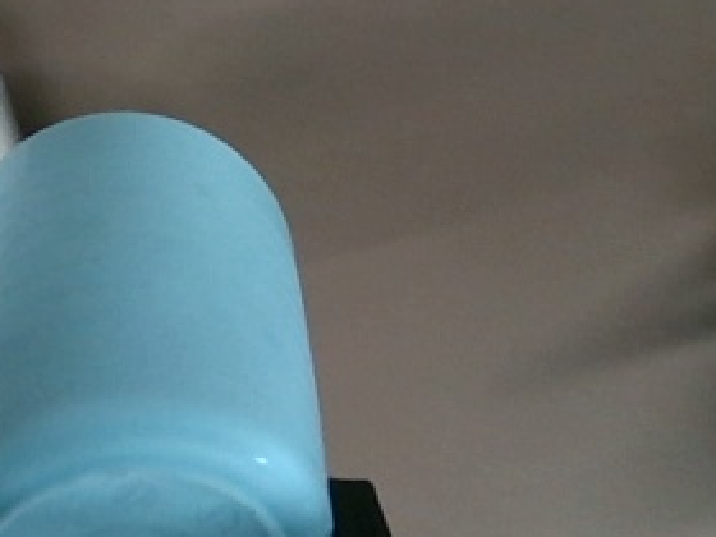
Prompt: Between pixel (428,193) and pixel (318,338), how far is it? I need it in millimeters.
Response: 58 mm

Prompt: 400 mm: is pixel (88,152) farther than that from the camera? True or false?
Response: false

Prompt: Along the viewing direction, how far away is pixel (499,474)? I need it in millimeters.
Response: 377 mm

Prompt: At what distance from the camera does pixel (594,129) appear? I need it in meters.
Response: 0.315 m

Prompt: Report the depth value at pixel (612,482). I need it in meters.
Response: 0.398 m

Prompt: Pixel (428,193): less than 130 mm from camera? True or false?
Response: false

